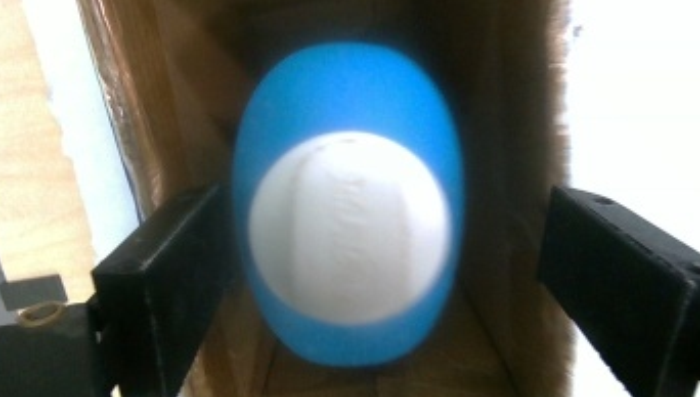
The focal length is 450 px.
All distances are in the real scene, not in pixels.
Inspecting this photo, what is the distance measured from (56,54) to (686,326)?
31.0 cm

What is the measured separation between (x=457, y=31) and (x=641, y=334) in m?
0.120

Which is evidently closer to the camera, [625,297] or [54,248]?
[625,297]

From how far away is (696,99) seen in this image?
25.4cm

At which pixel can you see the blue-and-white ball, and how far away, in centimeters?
(348, 205), 8.4 centimeters

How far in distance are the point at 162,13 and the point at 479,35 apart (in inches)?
3.64

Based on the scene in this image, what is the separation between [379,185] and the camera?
3.29 inches

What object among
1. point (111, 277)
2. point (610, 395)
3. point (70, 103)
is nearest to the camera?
point (111, 277)

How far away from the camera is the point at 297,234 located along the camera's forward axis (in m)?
0.086

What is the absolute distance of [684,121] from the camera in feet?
0.842

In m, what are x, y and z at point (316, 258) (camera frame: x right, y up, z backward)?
(-0.007, -0.012, -0.087)

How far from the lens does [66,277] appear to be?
306 mm

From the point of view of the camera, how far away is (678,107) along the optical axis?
0.255 m

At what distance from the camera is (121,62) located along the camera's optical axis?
0.312 feet

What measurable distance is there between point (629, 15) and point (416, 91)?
0.210 metres

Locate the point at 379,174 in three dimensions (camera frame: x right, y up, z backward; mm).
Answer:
(5, 4, -83)

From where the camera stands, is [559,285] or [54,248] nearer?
[559,285]

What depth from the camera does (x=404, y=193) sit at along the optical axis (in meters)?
0.084
